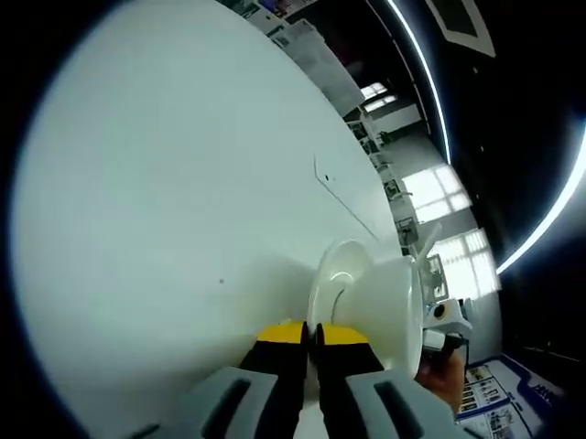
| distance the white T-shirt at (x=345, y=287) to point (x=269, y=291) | not in this picture |
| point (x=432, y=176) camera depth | 4504 mm |
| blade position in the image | no blade in this image |
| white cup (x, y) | (x=394, y=311) |
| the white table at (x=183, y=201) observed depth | 107 mm |
